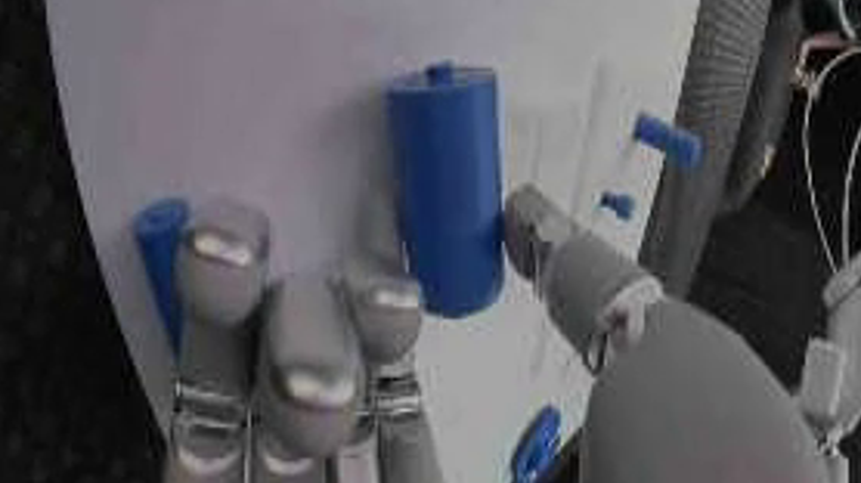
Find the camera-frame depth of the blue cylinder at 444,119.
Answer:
Close to 107 mm.
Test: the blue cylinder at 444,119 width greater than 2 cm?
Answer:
yes
